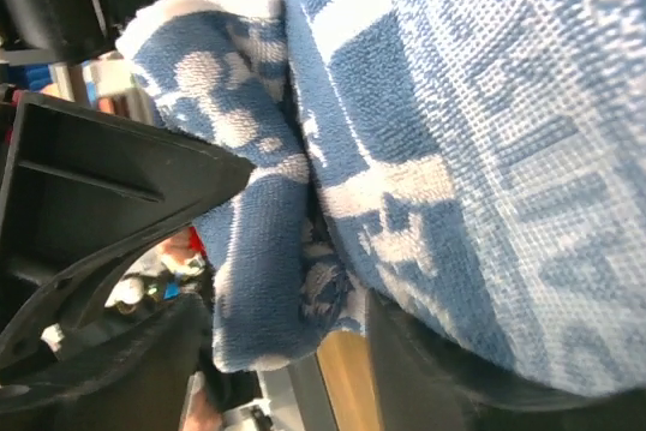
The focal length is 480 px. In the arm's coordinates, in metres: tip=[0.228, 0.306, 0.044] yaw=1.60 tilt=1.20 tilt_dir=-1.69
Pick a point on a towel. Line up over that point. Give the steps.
Towel: at (454, 117)
Where the gripper would land: (283, 301)
Error right in the image ≈ 0.039 m
Error up in the image ≈ 0.079 m
Image right, in the arm's axes = (cos(yaw), sin(yaw)) = (cos(1.60), sin(1.60)) = (-0.029, 1.000)
Image up, in the arm's axes = (-sin(yaw), cos(yaw)) = (-1.000, -0.029)
Move = error right × image right + error up × image up = 0.039 × (-0.029, 1.000) + 0.079 × (-1.000, -0.029) = (-0.080, 0.037) m
Target = tip + move = (0.228, 0.306) + (-0.080, 0.037) = (0.148, 0.343) m
Distance to move = √((-0.080)² + 0.037²) = 0.088 m
Lined up already (within 0.02 m)? 0.088 ≥ 0.02, so no
